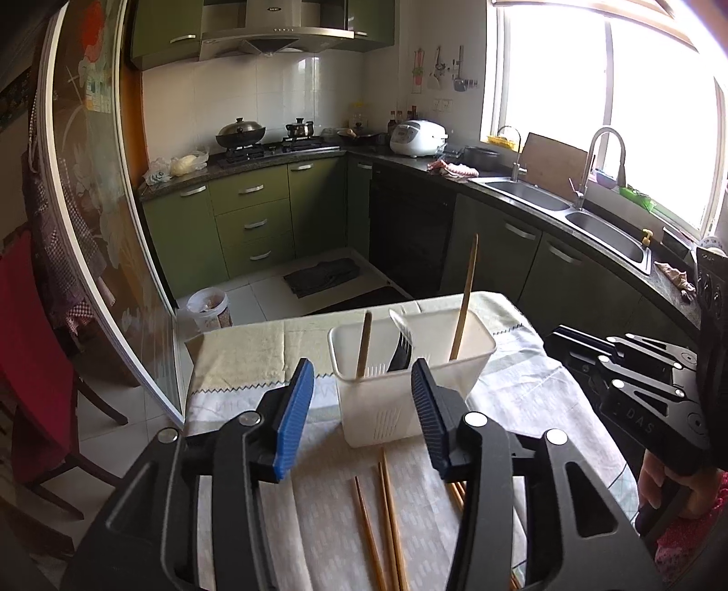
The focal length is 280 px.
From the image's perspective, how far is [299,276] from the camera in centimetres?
181.2

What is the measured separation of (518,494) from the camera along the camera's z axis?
0.756ft

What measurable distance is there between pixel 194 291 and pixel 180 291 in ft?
0.30

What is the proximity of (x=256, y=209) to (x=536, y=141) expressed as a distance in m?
1.59

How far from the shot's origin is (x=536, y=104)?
1.03 m

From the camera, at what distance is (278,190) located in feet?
4.91

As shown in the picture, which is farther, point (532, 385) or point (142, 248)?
point (142, 248)

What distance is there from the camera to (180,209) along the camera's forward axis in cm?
122.6

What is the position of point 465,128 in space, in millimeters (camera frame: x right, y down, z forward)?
(623, -1022, 1379)

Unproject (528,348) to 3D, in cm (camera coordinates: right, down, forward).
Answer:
(29.0, 8.8, 42.2)

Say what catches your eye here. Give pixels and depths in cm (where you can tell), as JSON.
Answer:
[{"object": "cloth-covered table", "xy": [255, 350], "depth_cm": 41.7}, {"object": "short wooden handle", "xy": [364, 343]}, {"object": "dark fork", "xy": [401, 350], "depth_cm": 25.1}, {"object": "long wooden stick", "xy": [466, 303]}]

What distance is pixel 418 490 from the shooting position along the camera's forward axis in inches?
10.05

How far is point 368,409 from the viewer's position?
0.23m

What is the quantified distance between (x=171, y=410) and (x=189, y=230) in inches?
38.82

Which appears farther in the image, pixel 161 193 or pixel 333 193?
pixel 333 193

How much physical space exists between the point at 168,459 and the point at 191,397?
35.4cm

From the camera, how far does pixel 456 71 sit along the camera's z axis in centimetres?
122.0

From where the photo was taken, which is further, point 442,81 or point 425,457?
point 442,81
